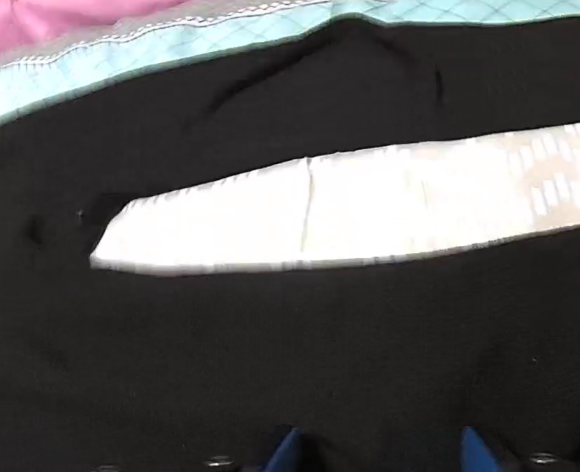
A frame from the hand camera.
[request] Which of the spot at pixel x=24, y=398 and the spot at pixel x=550, y=165 is at the front, depth-wise?
[reply] The spot at pixel x=24, y=398 is nearer.
[request] closest to cam between the spot at pixel x=41, y=455 and the spot at pixel x=417, y=240?
[reply] The spot at pixel x=41, y=455 is nearer the lens.
[request] whether the spot at pixel x=408, y=41 is farther from the viewer than the spot at pixel x=41, y=24
[reply] No.
[request] Depth to the spot at pixel x=118, y=349, please. Round it.
[reply] About 20 centimeters from the camera.
